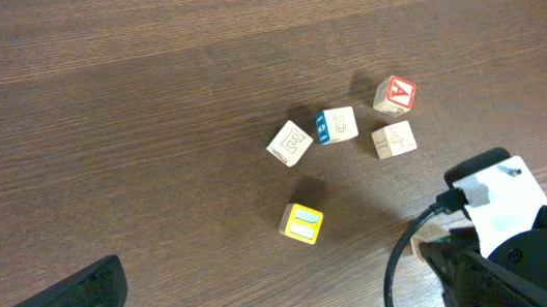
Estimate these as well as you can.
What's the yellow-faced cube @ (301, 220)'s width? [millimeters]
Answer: 35
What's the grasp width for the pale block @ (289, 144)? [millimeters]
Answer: 30
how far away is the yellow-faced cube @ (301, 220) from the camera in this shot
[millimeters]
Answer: 307
